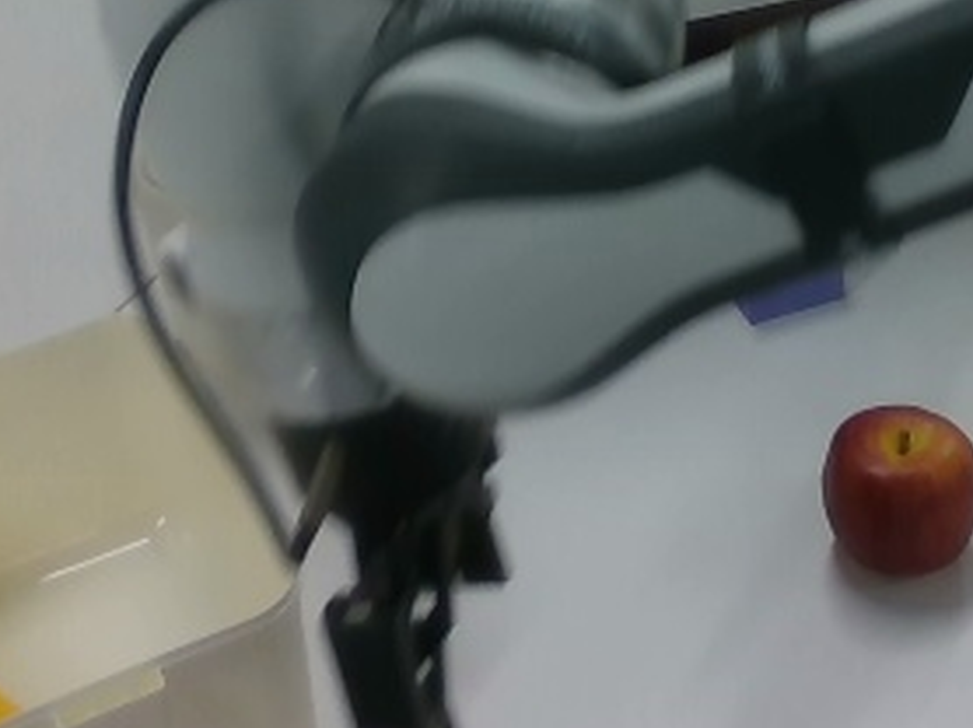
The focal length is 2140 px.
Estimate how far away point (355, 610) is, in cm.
72.8
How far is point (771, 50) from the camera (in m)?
0.558
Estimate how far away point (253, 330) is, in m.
0.695
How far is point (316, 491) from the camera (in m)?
0.745
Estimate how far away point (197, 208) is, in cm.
67.4
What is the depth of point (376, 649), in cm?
73.3
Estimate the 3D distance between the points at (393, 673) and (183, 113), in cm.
22.0
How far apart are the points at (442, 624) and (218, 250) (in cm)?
17.5
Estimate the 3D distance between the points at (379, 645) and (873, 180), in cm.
28.3
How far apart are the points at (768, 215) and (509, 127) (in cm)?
7.2
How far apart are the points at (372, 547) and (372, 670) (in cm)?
4.2
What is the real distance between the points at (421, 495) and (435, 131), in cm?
22.2
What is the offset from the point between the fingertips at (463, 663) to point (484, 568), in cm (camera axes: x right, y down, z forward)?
0.7, -3.0, 3.2
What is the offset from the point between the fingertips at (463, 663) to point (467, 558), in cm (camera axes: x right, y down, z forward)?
0.0, -3.5, 3.0
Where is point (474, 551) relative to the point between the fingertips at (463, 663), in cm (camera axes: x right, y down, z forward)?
0.3, -3.8, 2.7
